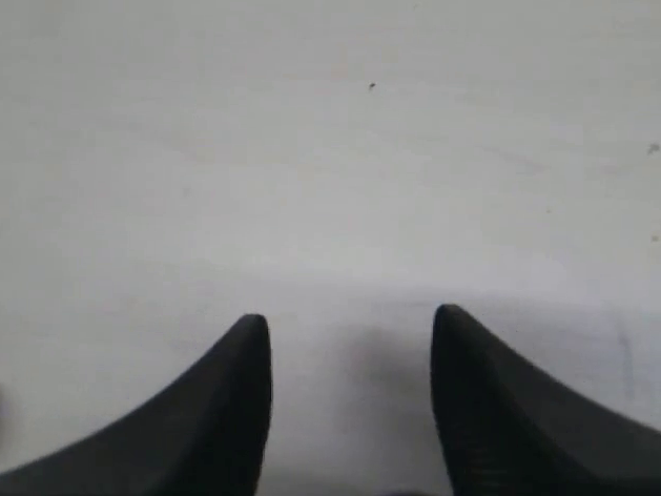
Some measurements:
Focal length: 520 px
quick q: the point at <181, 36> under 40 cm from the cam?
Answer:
Yep.
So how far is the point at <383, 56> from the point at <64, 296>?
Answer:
16.2 cm.
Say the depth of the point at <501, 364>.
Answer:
8.9 cm.
